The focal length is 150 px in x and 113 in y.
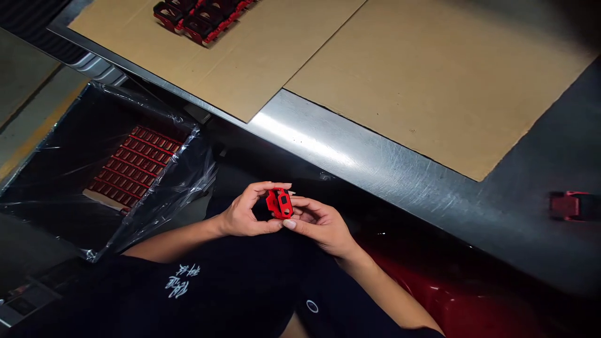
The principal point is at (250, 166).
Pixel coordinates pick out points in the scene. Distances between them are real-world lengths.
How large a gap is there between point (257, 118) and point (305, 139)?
0.337 feet

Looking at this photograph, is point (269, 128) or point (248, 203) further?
point (269, 128)

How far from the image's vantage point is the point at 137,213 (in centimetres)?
39.6

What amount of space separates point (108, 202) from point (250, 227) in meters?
0.70

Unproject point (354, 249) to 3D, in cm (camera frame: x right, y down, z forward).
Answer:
(14.4, 15.3, 20.5)

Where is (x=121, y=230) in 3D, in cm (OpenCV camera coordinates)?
(-34.5, 22.8, 39.4)

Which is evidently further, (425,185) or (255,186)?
(425,185)

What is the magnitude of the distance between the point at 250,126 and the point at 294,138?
0.09 metres

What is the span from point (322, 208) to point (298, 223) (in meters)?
0.05

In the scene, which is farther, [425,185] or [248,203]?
[425,185]

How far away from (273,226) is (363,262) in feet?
0.46

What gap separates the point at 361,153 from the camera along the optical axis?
0.27 meters

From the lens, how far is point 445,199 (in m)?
0.27

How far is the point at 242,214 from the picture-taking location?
0.22 meters

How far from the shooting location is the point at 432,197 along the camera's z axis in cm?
26.7

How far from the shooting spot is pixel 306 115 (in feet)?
0.90

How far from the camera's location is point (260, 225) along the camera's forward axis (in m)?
0.22

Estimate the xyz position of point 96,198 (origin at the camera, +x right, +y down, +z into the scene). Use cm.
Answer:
(-63.4, 17.5, 60.6)

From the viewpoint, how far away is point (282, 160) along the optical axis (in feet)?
2.71

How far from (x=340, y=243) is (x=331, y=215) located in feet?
0.15

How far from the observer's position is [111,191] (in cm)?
60.8
